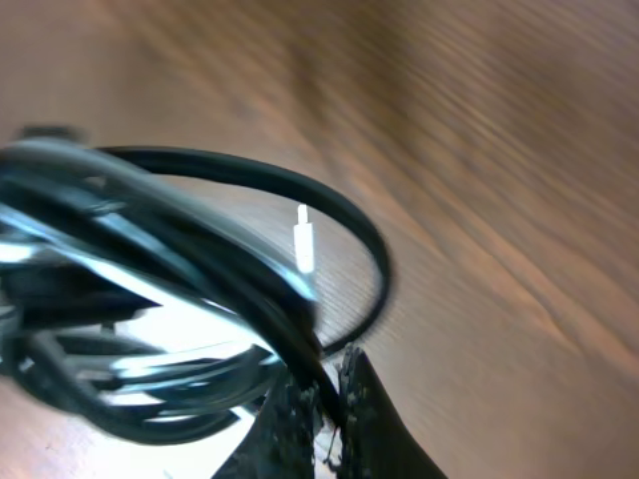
> the camera and the spot at pixel (341, 93) less than 12 centimetres apart?
no
> Give the depth of the spot at pixel (522, 32) relative to the camera. Report lengths in centimetres. Round it. Write numbers in words.
twenty-seven centimetres
> Now find how far the spot at pixel (341, 93) is from the spot at pixel (112, 41). Report lengths in centimetres. Round it. Write numbers in words.
seventeen centimetres
> Identify the one closer to the camera: the spot at pixel (232, 65) or the spot at pixel (192, 282).
the spot at pixel (192, 282)
